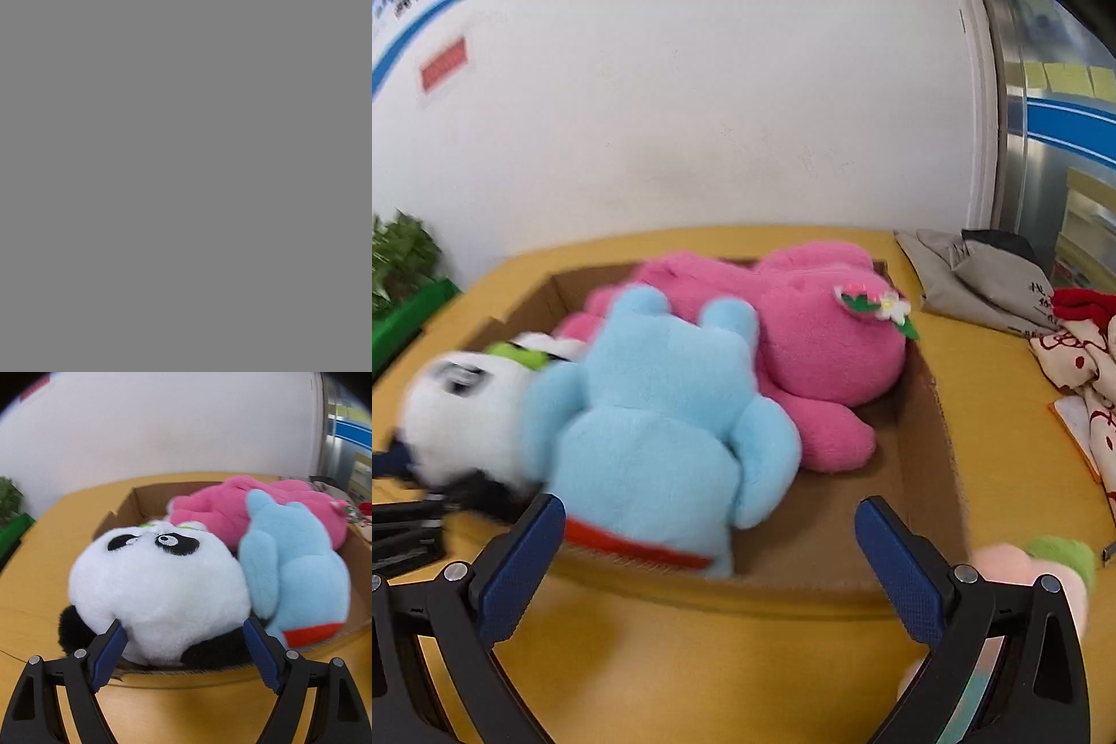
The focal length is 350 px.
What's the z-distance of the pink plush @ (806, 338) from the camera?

28.6 centimeters

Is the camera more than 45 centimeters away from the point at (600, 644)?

no

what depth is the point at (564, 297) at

46.3 centimeters

